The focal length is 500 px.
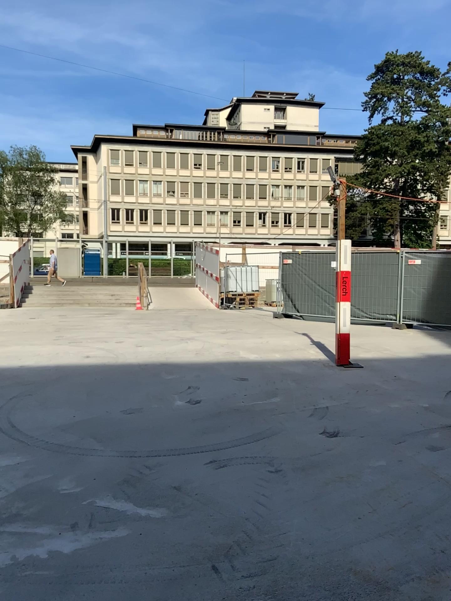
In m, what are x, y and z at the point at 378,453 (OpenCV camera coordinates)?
(1.29, 1.34, 4.20)

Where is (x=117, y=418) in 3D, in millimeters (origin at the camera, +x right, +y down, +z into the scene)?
(-1048, 1214, 4883)

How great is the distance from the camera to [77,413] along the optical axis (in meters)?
4.96

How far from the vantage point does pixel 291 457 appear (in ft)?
13.5

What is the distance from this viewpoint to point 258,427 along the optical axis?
4773 millimetres

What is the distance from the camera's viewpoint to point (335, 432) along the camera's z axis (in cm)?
468

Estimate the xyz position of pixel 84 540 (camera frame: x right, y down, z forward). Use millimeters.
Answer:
(-803, 1412, 2863)

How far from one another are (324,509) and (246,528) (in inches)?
22.1

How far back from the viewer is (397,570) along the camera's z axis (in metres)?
2.61

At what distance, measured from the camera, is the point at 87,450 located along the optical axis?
4168 millimetres

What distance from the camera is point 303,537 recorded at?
2910 millimetres

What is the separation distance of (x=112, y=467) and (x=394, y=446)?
2.40 metres

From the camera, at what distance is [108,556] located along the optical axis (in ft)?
8.86

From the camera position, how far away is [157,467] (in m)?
3.89
